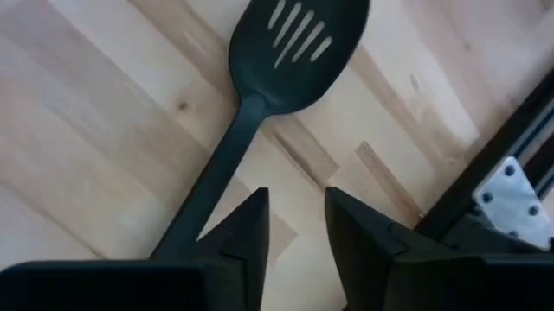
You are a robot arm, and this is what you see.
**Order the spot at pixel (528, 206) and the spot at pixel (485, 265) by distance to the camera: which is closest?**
the spot at pixel (485, 265)

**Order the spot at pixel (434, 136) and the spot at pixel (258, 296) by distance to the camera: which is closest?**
the spot at pixel (258, 296)

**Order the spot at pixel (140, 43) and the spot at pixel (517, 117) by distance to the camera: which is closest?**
the spot at pixel (140, 43)

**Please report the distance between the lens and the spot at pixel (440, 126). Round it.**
0.23 meters

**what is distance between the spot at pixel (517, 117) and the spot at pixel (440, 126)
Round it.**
0.08 meters

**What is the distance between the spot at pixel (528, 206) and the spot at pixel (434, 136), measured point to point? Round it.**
0.11 meters

